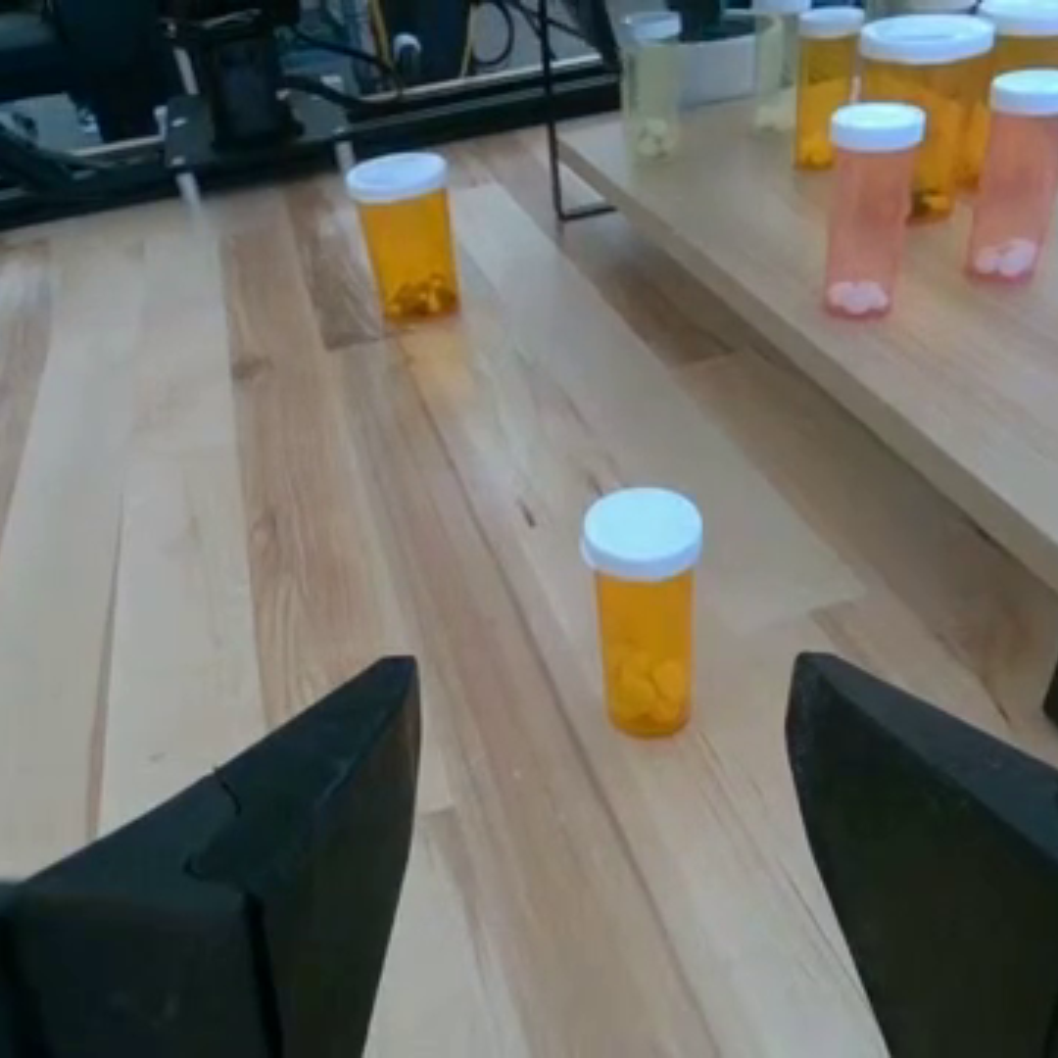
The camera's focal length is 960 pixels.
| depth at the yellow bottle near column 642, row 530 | 215 millimetres |
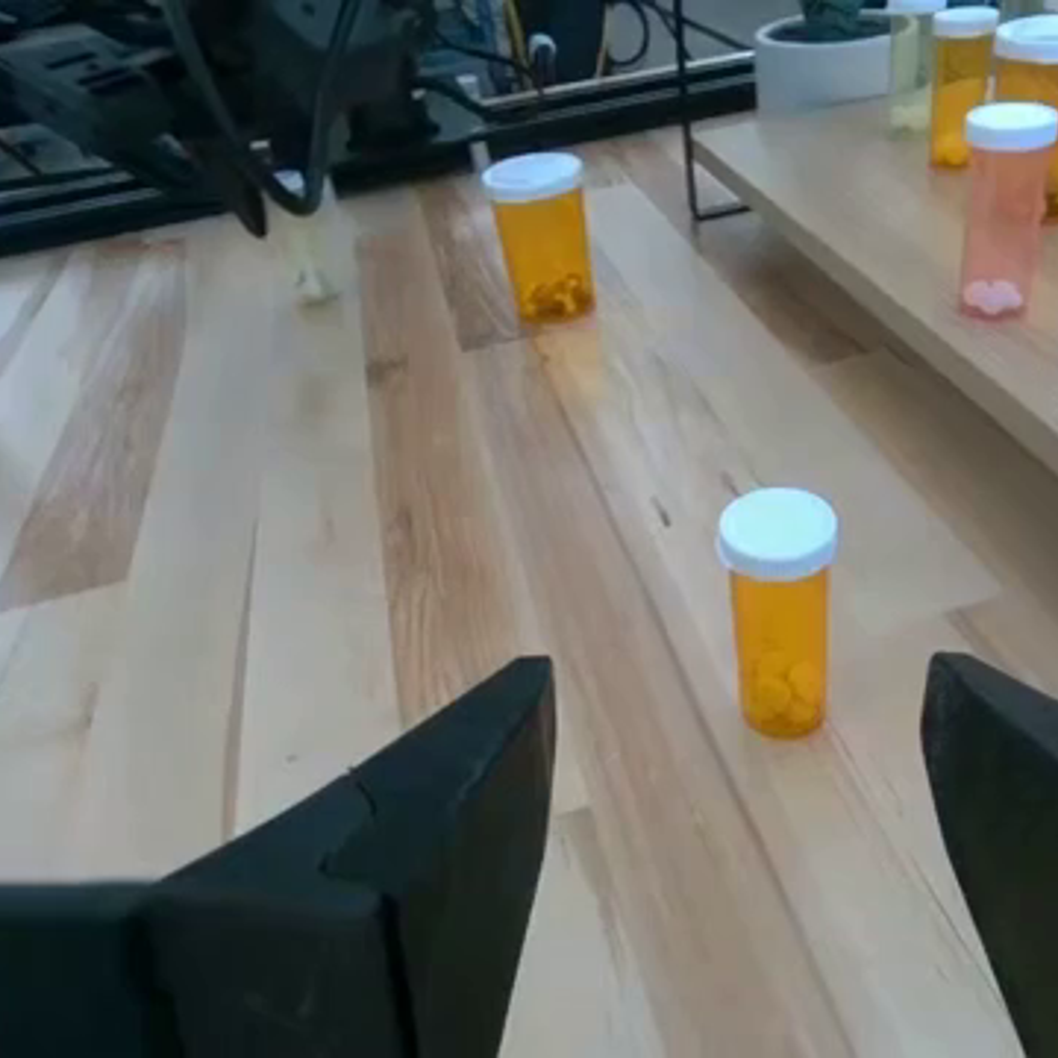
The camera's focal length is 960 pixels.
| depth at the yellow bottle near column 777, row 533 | 214 millimetres |
